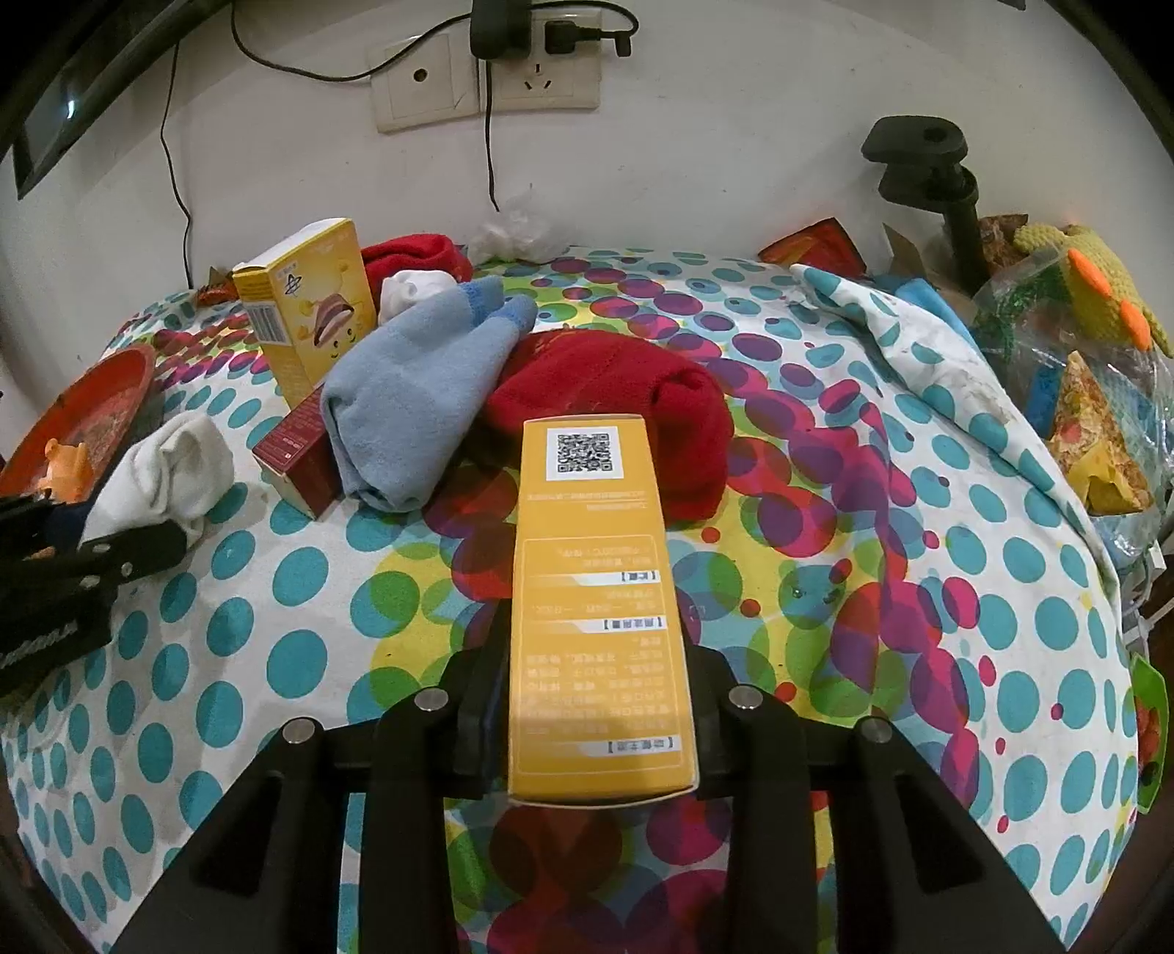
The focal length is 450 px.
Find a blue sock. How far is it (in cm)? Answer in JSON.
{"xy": [412, 382], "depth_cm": 13.5}
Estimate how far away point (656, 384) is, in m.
0.123
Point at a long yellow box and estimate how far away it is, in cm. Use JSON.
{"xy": [595, 588], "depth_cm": 8.1}
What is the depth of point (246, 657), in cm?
11.6
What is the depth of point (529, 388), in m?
0.144
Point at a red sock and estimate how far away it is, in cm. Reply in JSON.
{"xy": [624, 397], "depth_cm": 12.6}
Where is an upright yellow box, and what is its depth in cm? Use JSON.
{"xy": [312, 309], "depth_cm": 14.9}
